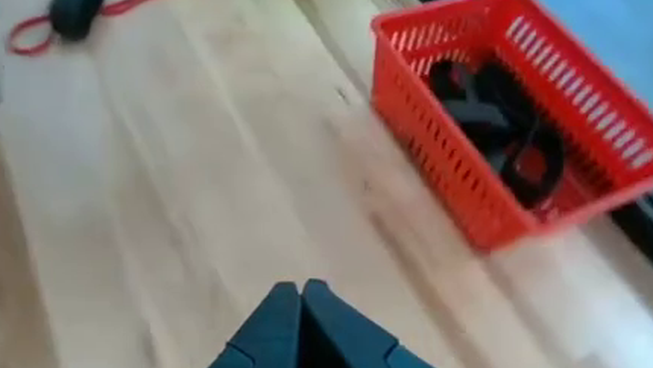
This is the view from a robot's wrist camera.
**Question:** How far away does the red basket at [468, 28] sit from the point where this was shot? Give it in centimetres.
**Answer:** 31.8 centimetres

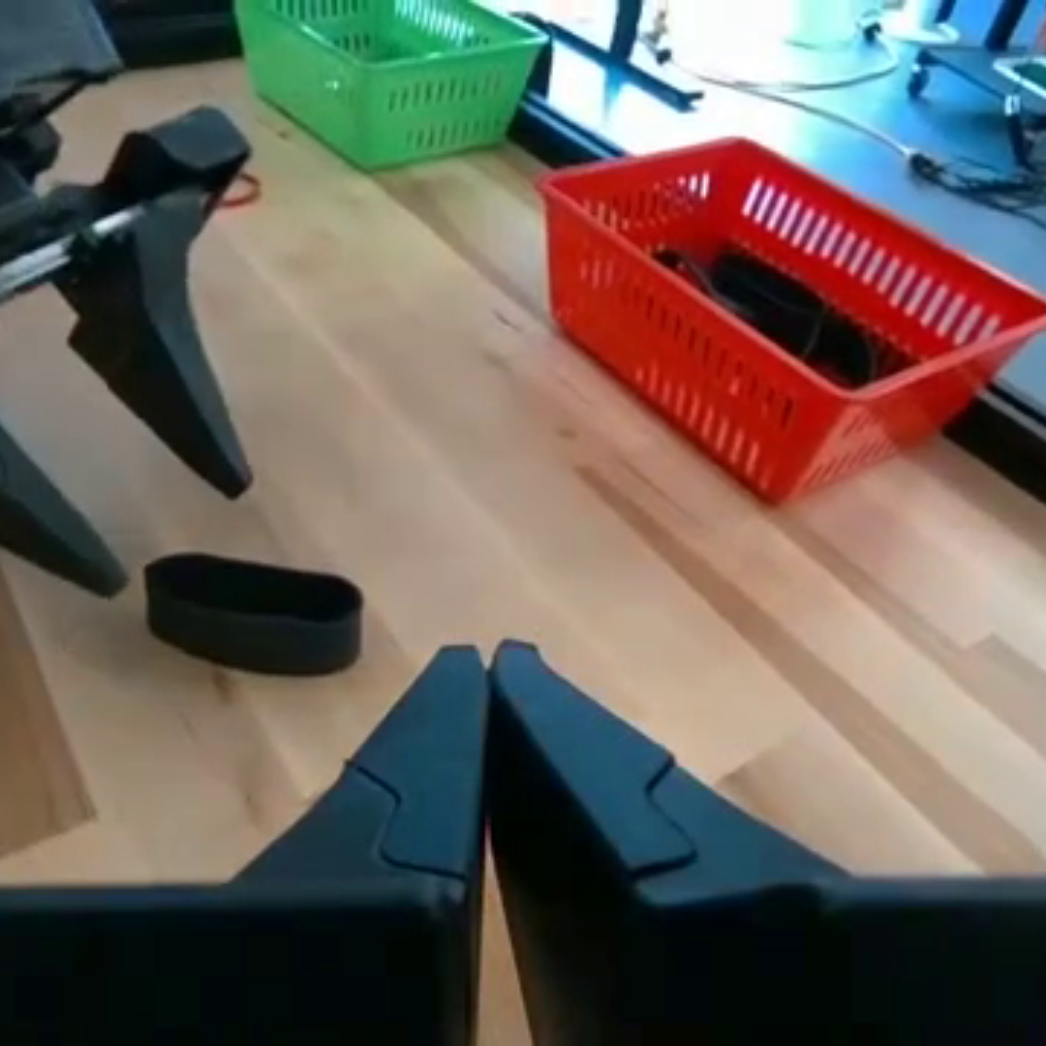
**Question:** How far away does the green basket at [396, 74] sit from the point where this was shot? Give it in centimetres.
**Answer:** 43.4 centimetres

